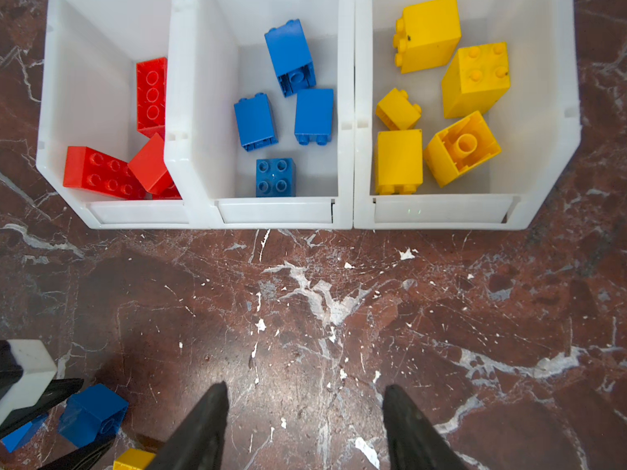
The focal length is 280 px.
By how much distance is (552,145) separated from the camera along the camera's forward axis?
0.540 ft

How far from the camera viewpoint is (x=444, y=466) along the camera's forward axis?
0.202 ft

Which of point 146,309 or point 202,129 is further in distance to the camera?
point 146,309

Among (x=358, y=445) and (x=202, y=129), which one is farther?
(x=358, y=445)

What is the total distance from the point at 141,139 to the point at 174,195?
0.277ft

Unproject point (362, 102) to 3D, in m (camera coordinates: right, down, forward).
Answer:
(0.030, -0.076, 0.174)

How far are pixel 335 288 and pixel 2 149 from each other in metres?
0.412

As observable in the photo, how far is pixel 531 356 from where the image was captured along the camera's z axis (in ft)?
0.735

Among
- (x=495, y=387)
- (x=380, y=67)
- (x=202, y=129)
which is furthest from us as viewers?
(x=380, y=67)

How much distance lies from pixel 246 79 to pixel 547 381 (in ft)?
1.150

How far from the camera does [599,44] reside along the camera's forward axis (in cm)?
23.3

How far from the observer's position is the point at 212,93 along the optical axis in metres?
0.218

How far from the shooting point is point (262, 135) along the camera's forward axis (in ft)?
0.808

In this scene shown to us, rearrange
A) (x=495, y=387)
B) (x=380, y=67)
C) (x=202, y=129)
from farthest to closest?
1. (x=380, y=67)
2. (x=495, y=387)
3. (x=202, y=129)

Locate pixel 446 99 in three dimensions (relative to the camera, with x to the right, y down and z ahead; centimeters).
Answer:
(10.9, -10.4, 23.5)

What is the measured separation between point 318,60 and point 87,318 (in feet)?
1.098

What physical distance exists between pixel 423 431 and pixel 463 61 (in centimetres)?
22.6

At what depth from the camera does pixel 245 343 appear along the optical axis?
0.256 metres

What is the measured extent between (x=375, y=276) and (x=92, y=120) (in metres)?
0.284

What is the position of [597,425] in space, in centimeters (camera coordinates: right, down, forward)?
(21.1, 13.2, 21.5)

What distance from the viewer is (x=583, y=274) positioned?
0.224 m

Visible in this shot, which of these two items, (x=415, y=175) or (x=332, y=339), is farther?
(x=332, y=339)

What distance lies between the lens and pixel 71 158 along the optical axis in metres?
0.218
